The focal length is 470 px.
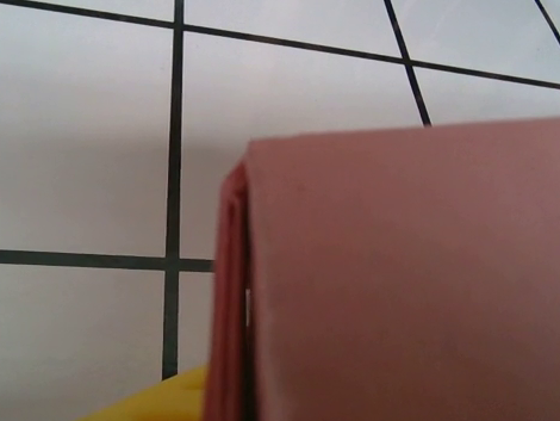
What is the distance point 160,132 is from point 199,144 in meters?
0.01

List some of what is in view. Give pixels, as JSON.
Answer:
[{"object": "wall", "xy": [429, 314]}]

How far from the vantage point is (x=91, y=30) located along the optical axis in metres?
0.17

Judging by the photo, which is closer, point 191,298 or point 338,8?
point 191,298

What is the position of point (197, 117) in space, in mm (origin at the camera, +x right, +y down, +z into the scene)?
(-29, -32, 161)

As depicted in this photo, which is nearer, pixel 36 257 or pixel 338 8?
pixel 36 257

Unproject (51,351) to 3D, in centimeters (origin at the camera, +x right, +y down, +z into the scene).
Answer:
(-5.6, 3.4, 11.1)

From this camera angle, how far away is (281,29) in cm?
19.8

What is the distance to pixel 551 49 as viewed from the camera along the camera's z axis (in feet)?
0.82

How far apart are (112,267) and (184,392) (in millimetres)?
62

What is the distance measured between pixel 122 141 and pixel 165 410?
0.10m

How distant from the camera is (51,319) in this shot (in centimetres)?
11.5

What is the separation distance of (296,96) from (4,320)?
0.404ft

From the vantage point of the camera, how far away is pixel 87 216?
0.430 feet

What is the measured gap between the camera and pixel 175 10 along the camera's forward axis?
0.608 ft

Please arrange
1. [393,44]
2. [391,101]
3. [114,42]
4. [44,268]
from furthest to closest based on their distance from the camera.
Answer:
1. [393,44]
2. [391,101]
3. [114,42]
4. [44,268]

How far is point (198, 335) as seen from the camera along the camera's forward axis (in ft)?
0.41

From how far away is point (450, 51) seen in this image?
0.22 meters
